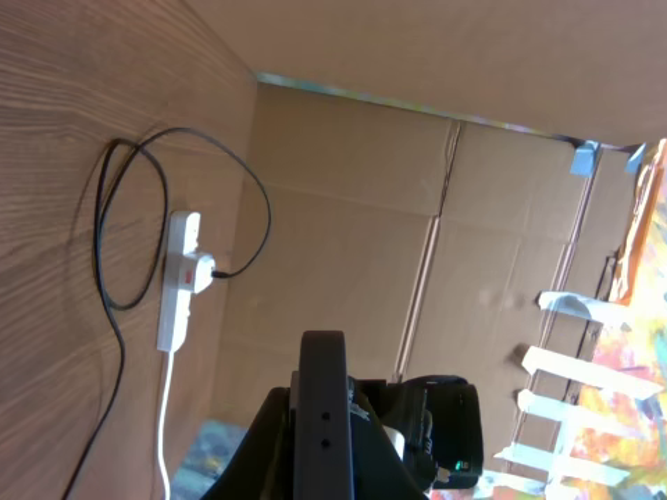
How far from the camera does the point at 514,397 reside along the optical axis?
3.538ft

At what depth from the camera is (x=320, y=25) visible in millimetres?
550

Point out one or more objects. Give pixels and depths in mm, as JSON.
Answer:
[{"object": "socket", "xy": [175, 285], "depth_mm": 627}]

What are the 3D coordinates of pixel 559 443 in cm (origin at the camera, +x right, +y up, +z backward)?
(55.0, -47.2, -110.1)

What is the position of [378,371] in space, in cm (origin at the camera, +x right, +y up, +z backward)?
(10.6, -28.8, -107.2)

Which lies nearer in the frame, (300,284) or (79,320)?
(79,320)

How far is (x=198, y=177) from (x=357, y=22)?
0.329 metres

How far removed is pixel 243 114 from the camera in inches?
35.00

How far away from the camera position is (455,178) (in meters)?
0.985

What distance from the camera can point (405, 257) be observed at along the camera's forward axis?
40.10 inches

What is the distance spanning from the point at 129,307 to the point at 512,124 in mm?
824

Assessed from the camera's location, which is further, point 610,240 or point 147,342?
point 610,240

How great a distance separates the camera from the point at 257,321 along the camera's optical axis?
1057 millimetres

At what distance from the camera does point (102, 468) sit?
539 mm

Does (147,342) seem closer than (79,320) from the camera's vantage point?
No

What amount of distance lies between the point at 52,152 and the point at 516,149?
2.913 ft

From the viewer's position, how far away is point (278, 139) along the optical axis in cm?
98.2

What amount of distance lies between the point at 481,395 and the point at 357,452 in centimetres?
111.4
